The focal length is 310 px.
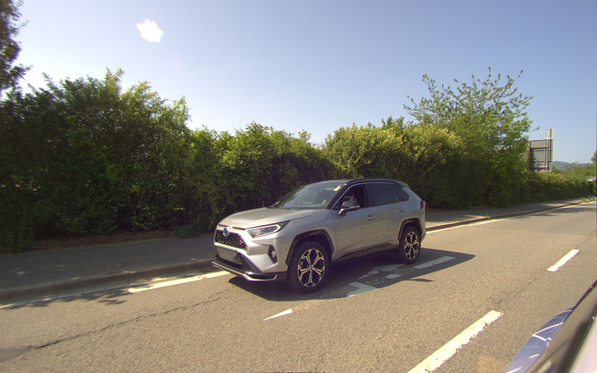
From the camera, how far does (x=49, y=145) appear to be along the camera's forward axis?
7.08 metres

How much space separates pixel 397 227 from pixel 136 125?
6390mm

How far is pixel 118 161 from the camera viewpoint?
24.6 ft

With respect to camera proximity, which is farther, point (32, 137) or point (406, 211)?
point (32, 137)

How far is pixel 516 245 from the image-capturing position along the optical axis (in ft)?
26.3

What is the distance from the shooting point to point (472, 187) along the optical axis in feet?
66.1

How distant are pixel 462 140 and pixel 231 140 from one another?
527 inches

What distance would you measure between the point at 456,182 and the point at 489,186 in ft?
25.2

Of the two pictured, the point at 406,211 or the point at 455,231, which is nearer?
the point at 406,211

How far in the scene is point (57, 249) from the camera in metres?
6.67

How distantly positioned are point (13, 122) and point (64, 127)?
93cm

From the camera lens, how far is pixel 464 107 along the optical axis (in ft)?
75.1

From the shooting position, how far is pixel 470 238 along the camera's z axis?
9344mm

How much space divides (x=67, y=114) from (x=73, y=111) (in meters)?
0.38

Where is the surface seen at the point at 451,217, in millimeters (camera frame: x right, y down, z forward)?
(7332, 1561, 14408)

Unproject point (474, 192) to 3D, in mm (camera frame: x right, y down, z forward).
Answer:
(11779, 586, 20268)

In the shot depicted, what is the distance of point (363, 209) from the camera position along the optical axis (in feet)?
16.5

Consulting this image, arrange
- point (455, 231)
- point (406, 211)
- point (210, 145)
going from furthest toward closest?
point (455, 231)
point (210, 145)
point (406, 211)

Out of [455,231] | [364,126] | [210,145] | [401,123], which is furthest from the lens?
[401,123]

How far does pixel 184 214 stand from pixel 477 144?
55.4 feet

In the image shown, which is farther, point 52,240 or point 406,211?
point 52,240

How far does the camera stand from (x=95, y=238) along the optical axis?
7.38 meters

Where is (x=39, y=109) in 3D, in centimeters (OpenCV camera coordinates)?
(-561, -155, 678)
